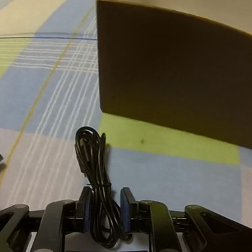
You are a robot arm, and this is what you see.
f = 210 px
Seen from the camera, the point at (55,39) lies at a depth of 11.5 inches.
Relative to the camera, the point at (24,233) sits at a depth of 2.8 inches.
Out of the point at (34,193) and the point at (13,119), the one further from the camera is the point at (13,119).
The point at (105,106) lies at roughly 8.1 inches from the camera.
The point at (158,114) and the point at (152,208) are 4.7 inches apart.
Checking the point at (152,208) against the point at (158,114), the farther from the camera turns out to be the point at (158,114).
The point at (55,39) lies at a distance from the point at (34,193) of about 9.0 inches.
